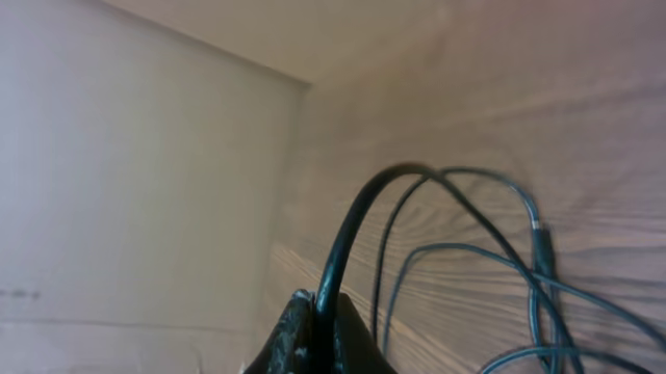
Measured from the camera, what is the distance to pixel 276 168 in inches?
34.07

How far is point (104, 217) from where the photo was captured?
70.8cm

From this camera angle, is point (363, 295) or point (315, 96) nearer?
point (363, 295)

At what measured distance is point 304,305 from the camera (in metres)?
0.080

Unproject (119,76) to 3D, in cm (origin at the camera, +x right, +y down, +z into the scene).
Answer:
(-44.6, -23.1, 70.8)

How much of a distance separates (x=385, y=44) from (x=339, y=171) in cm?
21.7

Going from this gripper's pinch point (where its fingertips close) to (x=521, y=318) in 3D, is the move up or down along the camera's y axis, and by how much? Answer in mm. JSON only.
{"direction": "down", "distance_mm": 63}

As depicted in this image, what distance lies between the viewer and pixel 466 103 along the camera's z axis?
13.53 inches

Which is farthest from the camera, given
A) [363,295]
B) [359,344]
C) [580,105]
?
[363,295]

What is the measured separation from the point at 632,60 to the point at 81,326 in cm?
93.6

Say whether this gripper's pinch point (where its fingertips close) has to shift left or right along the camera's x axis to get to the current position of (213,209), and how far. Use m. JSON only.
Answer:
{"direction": "left", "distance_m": 0.275}

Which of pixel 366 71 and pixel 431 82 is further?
pixel 366 71

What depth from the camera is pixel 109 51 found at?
0.700m

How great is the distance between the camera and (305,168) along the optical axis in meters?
0.737

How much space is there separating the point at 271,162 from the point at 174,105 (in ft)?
0.842

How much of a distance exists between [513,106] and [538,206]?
9.3 cm

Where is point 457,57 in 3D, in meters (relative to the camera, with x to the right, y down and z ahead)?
(0.141, -0.141, 0.371)

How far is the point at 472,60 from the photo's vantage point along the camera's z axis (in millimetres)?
348

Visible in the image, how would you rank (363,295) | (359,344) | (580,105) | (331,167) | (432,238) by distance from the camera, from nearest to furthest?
(359,344)
(580,105)
(432,238)
(363,295)
(331,167)

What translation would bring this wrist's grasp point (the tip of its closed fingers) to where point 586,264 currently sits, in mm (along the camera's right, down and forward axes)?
(165, 16, 121)

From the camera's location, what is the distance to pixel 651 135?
0.200m

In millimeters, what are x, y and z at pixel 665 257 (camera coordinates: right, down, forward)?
(183, 39, 183)

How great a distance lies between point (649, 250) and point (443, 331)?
0.170 m

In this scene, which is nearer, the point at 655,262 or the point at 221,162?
the point at 655,262

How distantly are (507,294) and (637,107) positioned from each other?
0.153 m

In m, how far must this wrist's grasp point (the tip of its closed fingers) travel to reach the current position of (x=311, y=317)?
0.019

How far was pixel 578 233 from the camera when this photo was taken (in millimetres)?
224
